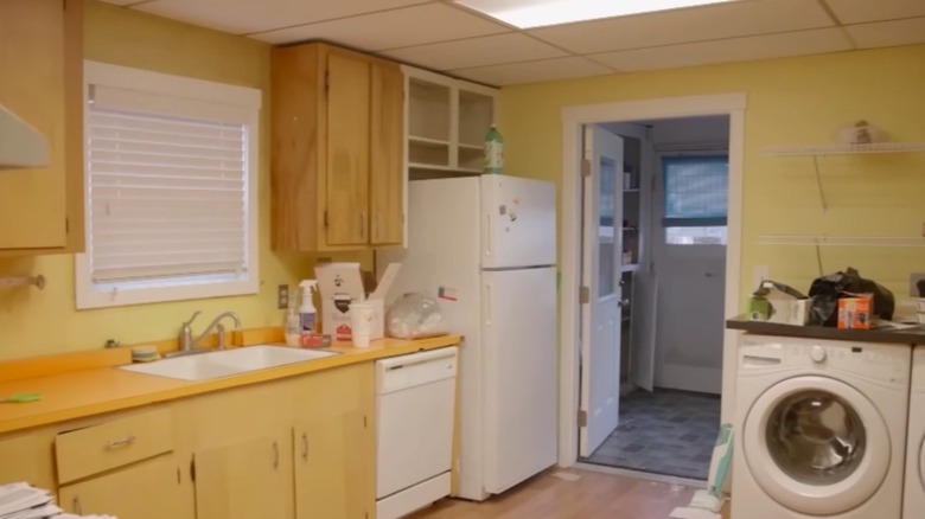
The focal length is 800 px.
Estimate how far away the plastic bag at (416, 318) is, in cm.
390.2
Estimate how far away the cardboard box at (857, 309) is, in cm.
334.8
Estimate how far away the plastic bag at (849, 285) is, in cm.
351.2
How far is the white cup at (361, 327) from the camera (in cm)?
356.8
